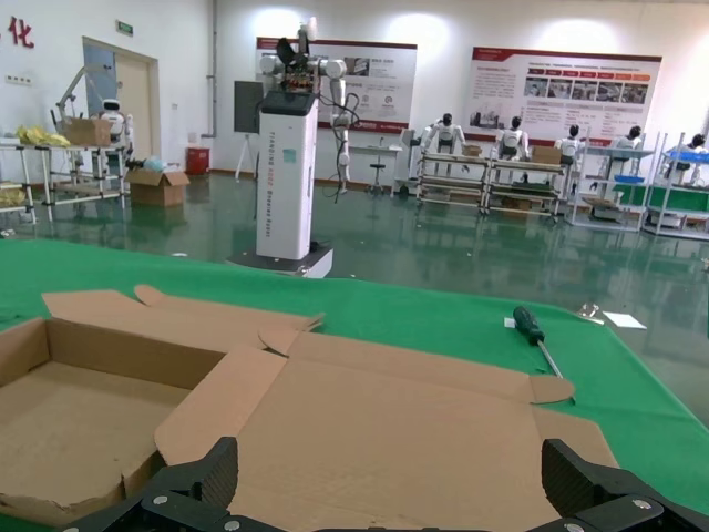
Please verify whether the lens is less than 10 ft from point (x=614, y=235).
Nope.
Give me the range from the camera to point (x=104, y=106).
16.3 ft.
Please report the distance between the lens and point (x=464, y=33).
19.5 ft.
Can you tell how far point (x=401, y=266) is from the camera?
11.8 ft.
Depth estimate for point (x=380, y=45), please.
20.1 ft.
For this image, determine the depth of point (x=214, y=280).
2.6 ft.
